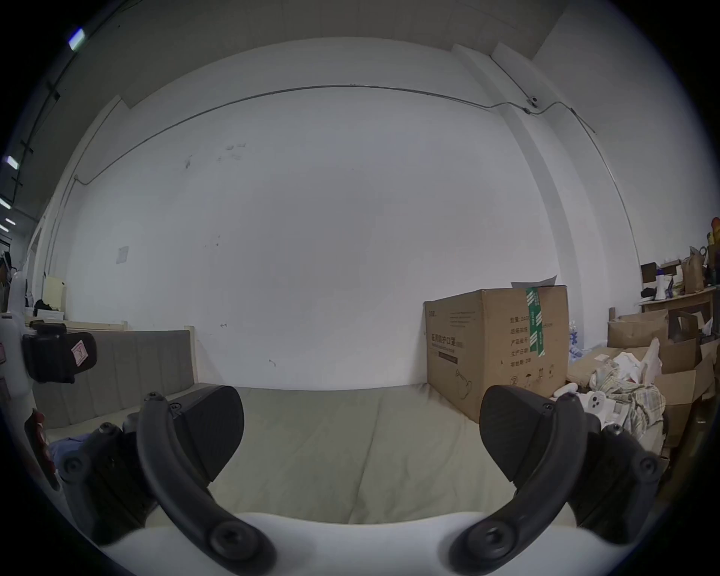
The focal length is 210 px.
Between pixel x=499, y=161 and pixel x=316, y=323, the greater distance from the camera belongs to pixel x=499, y=161.
In the real scene, pixel x=514, y=239 and pixel x=316, y=323 are separated by 162 centimeters, point to point.
As for pixel x=514, y=239 and pixel x=187, y=315, the farther away is pixel x=514, y=239.
From the lens, pixel x=210, y=303 is about 118 centimeters away.
distance from pixel x=187, y=315 to pixel x=499, y=161 is roughly 292 centimeters
Comparing how far pixel x=397, y=147 and pixel x=464, y=383 are from the camera, the nearer is pixel x=464, y=383.
As the crow flies, pixel x=210, y=303 to pixel x=464, y=383 is 150 centimeters.
